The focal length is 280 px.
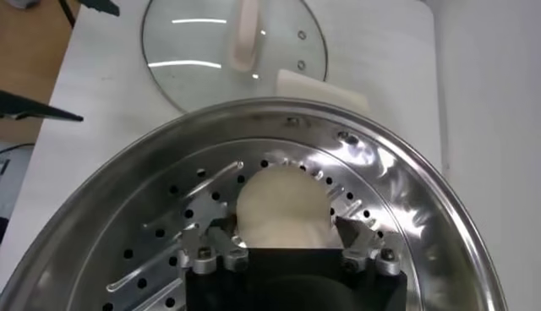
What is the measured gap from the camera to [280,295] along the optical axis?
126 mm

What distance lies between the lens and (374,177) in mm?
227

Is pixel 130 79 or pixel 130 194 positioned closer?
pixel 130 194

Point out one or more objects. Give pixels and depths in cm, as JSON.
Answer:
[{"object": "bun", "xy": [283, 207], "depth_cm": 23.8}]

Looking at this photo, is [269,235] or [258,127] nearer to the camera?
[258,127]

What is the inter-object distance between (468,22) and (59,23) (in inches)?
54.22

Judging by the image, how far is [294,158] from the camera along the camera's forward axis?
0.239 metres

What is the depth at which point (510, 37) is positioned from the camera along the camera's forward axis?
41.4 centimetres

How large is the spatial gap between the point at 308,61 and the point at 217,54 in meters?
0.142

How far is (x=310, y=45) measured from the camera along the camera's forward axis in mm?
457

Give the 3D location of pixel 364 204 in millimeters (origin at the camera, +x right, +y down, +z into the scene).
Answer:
(79, 39, 244)

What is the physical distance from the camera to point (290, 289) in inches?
5.10

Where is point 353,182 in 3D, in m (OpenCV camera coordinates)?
(0.068, 0.021, 0.239)

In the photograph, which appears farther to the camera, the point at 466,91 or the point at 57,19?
the point at 57,19

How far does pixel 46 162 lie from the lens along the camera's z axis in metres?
0.328

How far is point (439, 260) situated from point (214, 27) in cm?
41.2

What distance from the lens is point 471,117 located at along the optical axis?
0.458 meters

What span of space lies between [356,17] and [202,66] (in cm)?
30.0
